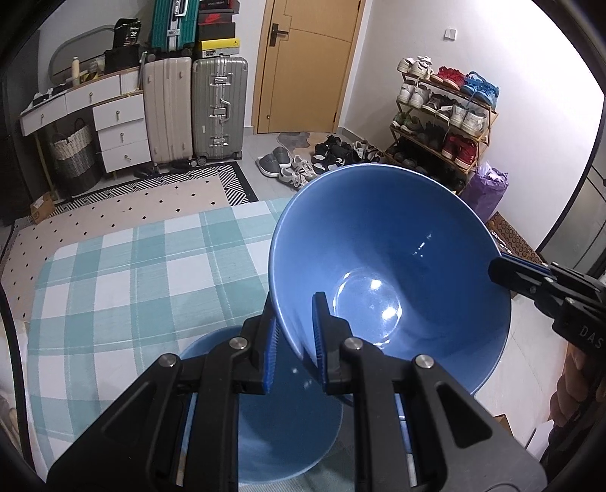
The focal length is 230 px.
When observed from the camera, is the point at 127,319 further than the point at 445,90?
No

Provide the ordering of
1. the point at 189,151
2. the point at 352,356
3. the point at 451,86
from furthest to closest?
1. the point at 189,151
2. the point at 451,86
3. the point at 352,356

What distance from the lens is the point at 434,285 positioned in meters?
0.183

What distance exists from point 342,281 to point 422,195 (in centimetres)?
10.4

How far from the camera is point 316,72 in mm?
2254

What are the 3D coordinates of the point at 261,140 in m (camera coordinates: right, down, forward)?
(-0.429, -1.276, 2.473)

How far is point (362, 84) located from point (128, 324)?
3286mm

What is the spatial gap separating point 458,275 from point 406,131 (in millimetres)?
1985

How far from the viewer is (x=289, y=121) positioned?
8.728 feet

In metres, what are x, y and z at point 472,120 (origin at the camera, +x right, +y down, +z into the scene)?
(1.163, -0.854, 1.023)

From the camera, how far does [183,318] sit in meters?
0.369

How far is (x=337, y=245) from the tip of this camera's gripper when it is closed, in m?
0.075

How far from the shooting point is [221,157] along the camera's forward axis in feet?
6.334

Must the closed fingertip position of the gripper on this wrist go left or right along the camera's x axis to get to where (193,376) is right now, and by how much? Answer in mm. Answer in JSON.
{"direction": "left", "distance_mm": 38}

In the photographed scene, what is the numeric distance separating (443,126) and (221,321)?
200.6 cm

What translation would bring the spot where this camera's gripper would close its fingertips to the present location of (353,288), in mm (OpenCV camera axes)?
(48, 0, 62)

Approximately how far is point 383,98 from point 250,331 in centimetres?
293.4

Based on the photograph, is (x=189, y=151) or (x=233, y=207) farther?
(x=189, y=151)

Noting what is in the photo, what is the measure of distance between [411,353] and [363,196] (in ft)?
0.455

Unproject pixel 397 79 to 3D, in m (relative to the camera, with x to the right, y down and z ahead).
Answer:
(1.104, -1.878, 1.863)

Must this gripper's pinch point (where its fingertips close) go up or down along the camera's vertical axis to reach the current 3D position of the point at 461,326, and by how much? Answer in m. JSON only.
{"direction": "down", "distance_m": 0.031}

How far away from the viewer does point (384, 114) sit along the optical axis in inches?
87.83

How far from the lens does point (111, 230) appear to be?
46.03 inches

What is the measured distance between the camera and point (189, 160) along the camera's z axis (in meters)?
1.792

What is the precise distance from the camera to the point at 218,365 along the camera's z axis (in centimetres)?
6.8

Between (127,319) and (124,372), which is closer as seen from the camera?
(124,372)

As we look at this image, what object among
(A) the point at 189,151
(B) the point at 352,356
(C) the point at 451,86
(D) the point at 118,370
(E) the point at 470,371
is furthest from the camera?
(A) the point at 189,151
